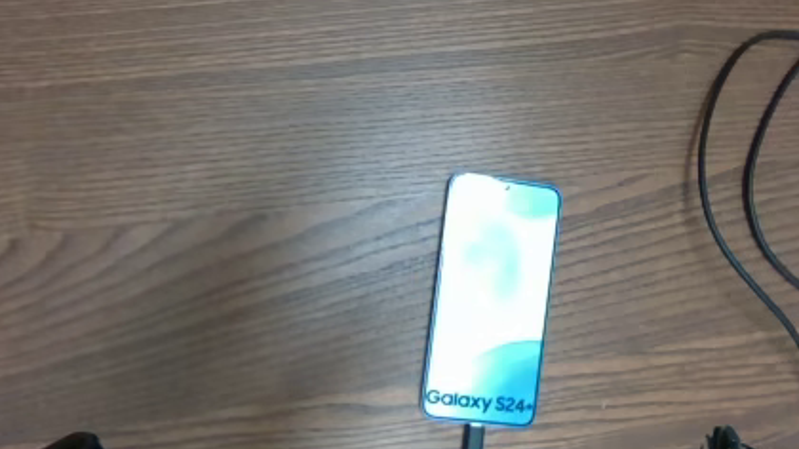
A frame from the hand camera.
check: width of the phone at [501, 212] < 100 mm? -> Yes
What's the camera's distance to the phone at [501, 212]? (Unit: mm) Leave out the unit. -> 402
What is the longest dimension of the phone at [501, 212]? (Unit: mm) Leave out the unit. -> 157
